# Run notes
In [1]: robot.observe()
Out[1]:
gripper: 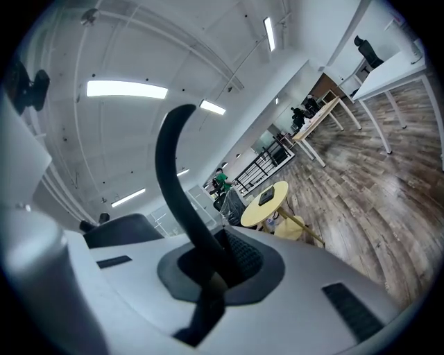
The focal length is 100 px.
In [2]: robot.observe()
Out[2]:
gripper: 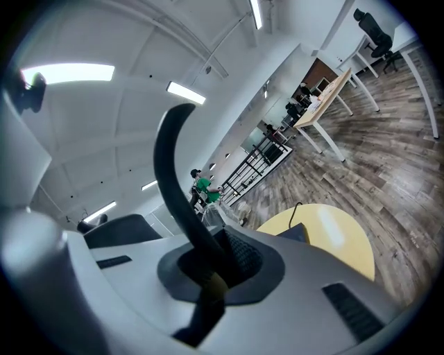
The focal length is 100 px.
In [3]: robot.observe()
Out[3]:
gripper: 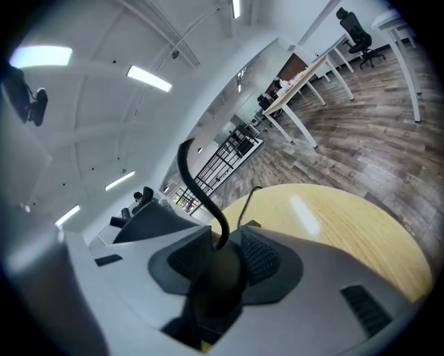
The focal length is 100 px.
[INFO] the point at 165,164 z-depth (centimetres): 404
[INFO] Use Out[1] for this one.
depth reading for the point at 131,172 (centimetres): 313
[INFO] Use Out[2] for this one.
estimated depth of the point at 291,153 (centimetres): 291
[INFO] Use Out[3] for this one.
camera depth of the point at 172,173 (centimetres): 507
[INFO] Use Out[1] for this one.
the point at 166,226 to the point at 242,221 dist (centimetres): 420
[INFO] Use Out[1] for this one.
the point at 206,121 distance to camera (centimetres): 408
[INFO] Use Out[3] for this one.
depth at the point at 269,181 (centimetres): 155
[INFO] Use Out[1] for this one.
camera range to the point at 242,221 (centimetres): 98
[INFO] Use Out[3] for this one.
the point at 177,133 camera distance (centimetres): 346
